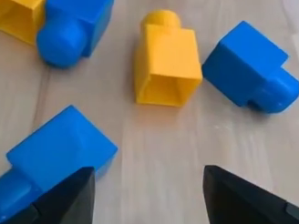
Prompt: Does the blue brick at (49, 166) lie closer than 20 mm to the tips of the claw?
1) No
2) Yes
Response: 1)

